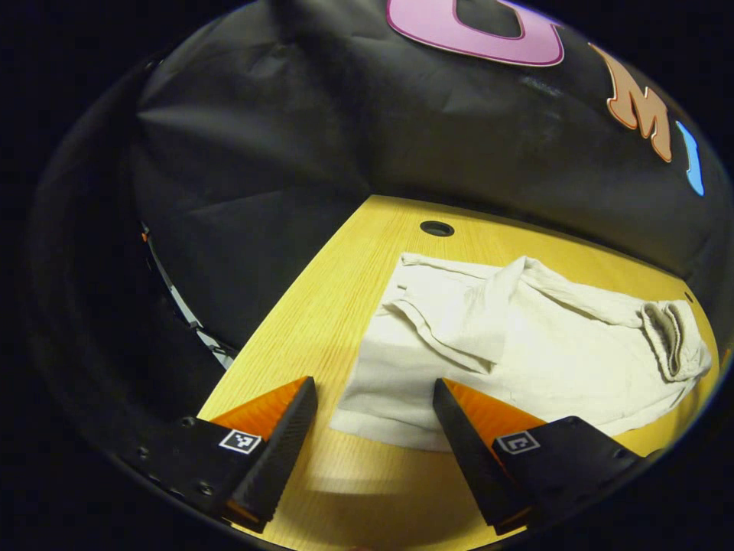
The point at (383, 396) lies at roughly 0.128 m from the camera.
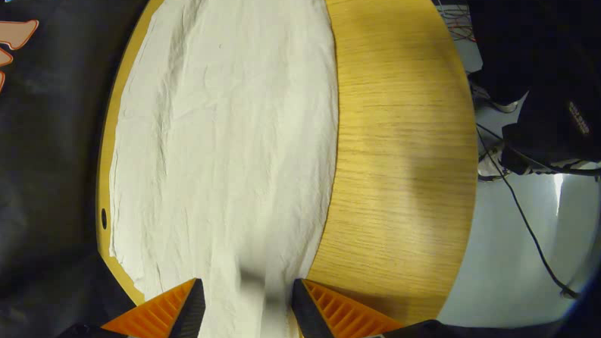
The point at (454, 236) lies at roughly 0.086 m from the camera.
